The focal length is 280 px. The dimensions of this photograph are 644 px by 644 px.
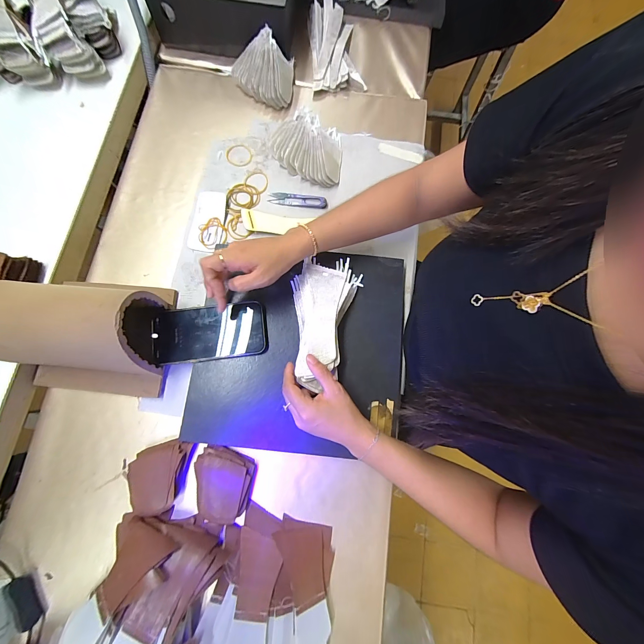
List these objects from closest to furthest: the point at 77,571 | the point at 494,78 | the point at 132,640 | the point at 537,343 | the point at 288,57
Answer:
1. the point at 537,343
2. the point at 132,640
3. the point at 77,571
4. the point at 288,57
5. the point at 494,78

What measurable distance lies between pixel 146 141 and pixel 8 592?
27.32 inches

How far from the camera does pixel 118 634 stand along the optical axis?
0.31 m

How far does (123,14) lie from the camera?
49.5 centimetres

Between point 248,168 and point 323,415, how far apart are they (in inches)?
17.29

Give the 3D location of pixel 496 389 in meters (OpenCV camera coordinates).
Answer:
(0.130, 0.050, 0.207)

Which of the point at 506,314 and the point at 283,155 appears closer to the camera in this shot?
the point at 506,314

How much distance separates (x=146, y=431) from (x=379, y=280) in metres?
0.42

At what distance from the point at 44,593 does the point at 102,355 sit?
0.32 metres

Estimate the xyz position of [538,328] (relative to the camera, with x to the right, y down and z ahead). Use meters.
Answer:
(0.151, 0.005, 0.193)

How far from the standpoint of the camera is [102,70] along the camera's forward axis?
0.47 meters

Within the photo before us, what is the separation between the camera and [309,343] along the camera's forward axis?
0.37 m

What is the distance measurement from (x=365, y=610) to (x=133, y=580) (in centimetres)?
30.0

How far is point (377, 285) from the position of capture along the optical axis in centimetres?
43.7

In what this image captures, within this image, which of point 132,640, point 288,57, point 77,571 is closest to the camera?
point 132,640

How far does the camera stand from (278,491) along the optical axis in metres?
0.40

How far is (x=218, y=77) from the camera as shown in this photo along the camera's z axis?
1.765 feet

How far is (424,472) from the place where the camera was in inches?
13.13

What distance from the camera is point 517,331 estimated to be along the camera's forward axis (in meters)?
0.20

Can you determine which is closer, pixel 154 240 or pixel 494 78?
pixel 154 240

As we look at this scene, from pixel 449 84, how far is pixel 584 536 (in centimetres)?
201.6

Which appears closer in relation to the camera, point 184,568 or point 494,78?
point 184,568

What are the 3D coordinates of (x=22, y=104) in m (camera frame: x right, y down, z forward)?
(-0.529, -0.384, 0.488)
